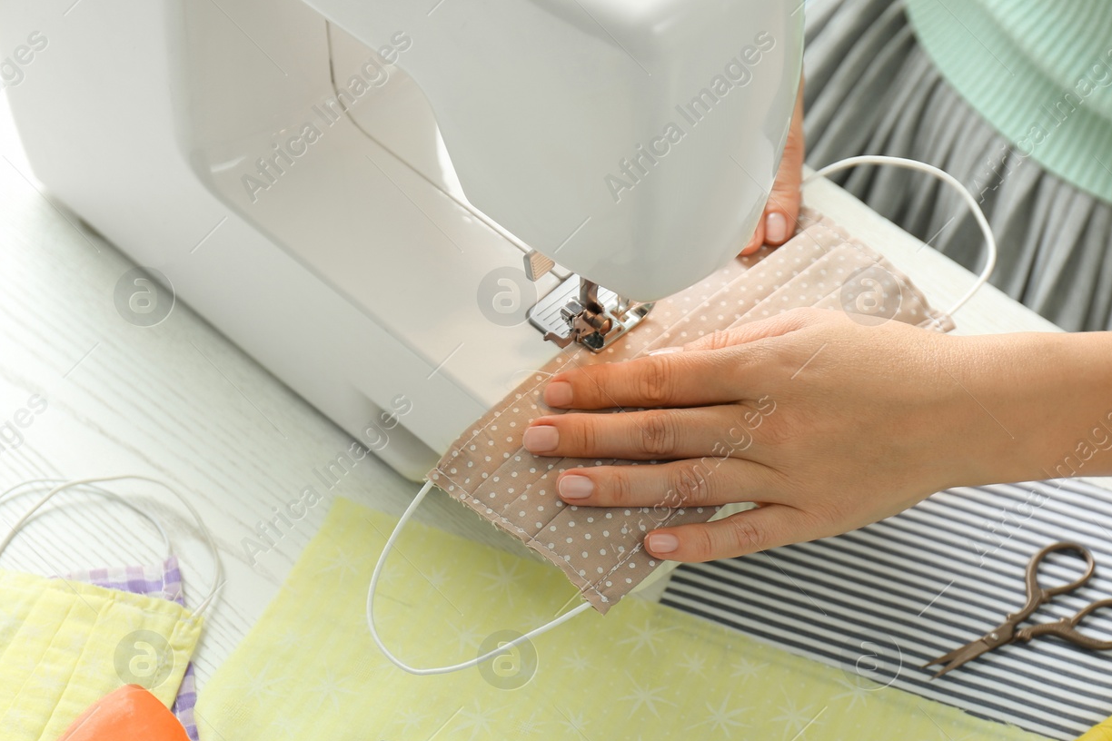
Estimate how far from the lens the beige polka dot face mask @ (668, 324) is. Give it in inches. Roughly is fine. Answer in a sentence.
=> From where the picture was taken, the beige polka dot face mask @ (668, 324) is about 23 in away.
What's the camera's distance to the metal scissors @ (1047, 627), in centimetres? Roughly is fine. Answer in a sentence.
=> From the lens, the metal scissors @ (1047, 627) is about 60 cm away.
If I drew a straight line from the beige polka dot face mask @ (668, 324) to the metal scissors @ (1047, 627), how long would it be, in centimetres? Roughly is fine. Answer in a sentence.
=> The distance from the beige polka dot face mask @ (668, 324) to the metal scissors @ (1047, 627) is 18 cm.
